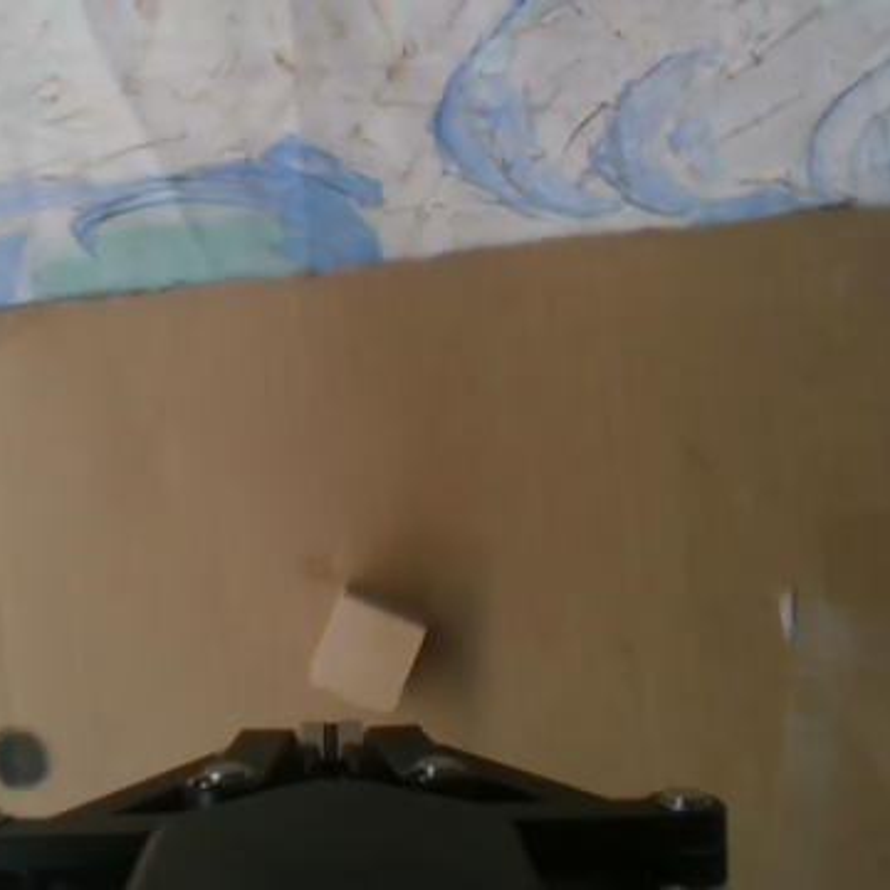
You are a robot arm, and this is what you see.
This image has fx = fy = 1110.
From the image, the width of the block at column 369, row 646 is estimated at 32 millimetres.
